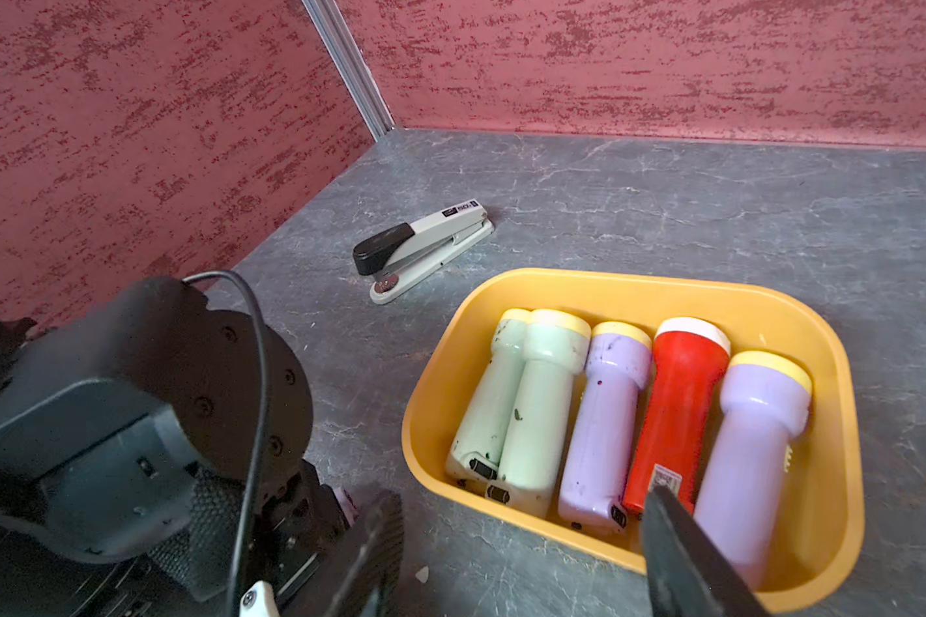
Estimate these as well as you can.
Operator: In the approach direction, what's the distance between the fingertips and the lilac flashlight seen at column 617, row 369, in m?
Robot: 0.169 m ahead.
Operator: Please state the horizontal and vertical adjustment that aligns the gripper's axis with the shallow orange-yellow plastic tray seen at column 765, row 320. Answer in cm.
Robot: The gripper should go 15.4 cm right and 6.2 cm down.
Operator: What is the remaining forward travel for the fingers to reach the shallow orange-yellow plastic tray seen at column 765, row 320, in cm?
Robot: Close to 17.1 cm.
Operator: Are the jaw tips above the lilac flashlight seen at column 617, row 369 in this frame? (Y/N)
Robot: N.
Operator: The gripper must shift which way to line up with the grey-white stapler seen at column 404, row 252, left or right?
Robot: Left, I think.
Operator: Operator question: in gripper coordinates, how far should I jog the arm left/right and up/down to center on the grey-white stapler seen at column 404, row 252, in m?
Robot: Aligning the claw with the grey-white stapler seen at column 404, row 252 in gripper coordinates takes 0.121 m left and 0.104 m down.
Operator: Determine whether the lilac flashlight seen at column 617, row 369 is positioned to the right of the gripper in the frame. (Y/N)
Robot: Y
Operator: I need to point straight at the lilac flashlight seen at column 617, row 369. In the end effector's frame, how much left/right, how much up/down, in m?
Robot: To center the lilac flashlight seen at column 617, row 369 on the tool axis, the gripper moves 0.065 m right and 0.097 m down.
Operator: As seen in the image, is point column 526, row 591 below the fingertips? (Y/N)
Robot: Y.
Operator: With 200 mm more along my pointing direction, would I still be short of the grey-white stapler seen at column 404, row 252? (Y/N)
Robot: Y
